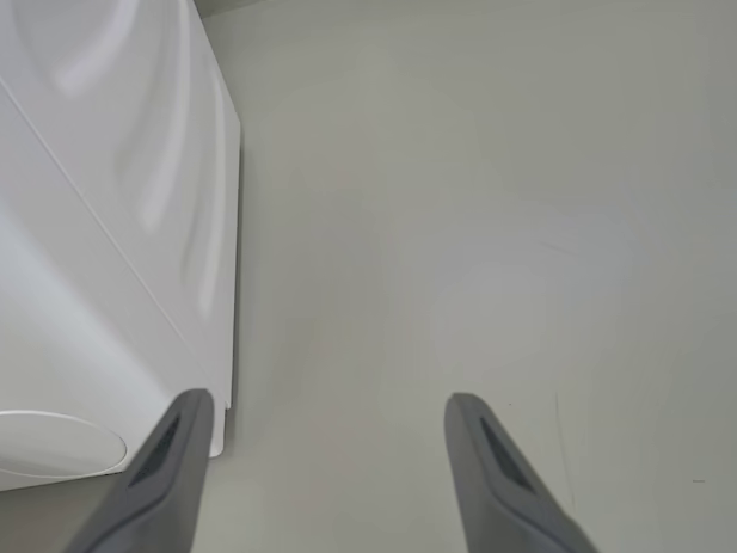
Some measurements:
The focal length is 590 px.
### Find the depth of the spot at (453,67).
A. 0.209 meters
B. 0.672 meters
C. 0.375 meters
B. 0.672 meters

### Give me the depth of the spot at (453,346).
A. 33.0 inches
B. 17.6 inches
B. 17.6 inches

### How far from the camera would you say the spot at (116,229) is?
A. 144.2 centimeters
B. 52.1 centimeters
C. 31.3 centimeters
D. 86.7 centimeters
C. 31.3 centimeters

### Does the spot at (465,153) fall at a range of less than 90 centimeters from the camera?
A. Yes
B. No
A. Yes

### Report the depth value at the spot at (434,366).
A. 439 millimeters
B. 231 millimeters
A. 439 millimeters

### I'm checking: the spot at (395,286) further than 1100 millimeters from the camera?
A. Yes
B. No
B. No

